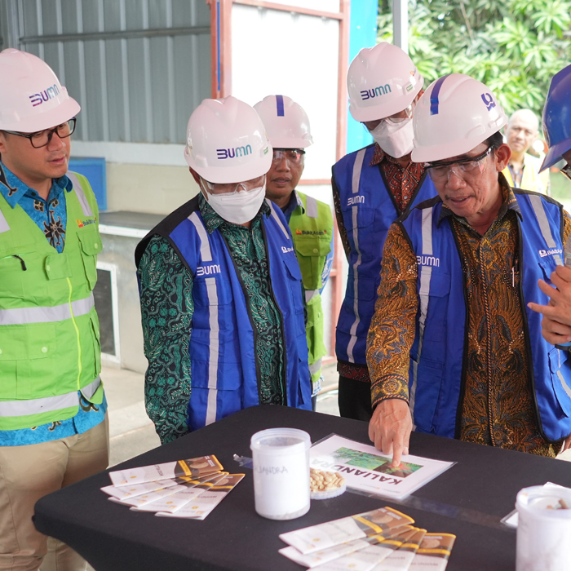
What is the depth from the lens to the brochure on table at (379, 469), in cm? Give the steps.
Opposite edges: (311, 446), (437, 476)
Real span across the line of sight ~ 28.3 cm
Span in pixels = sqrt((437 - 311)**2 + (476 - 446)**2) = 130 px
Focal length ~ 760 px
Distance = focal length * real span / span in pixels = 760 * 28.3 / 130 = 165.4 cm
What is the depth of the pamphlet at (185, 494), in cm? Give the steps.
Opposite edges: (138, 511), (227, 474)
Real span across the line of sight ~ 19.6 cm
Span in pixels = sqrt((227 - 138)**2 + (511 - 474)**2) = 96 px
Distance = focal length * real span / span in pixels = 760 * 19.6 / 96 = 155.2 cm
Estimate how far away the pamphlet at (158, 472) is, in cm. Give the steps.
Opposite edges: (111, 480), (219, 462)
Real span across the line of sight ~ 24.3 cm
Span in pixels = sqrt((219 - 111)**2 + (480 - 462)**2) = 109 px
Distance = focal length * real span / span in pixels = 760 * 24.3 / 109 = 169.4 cm
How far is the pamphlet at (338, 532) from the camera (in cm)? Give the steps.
Opposite edges: (289, 544), (404, 514)
Real span across the line of sight ~ 21.6 cm
Span in pixels = sqrt((404 - 289)**2 + (544 - 514)**2) = 119 px
Distance = focal length * real span / span in pixels = 760 * 21.6 / 119 = 137.9 cm
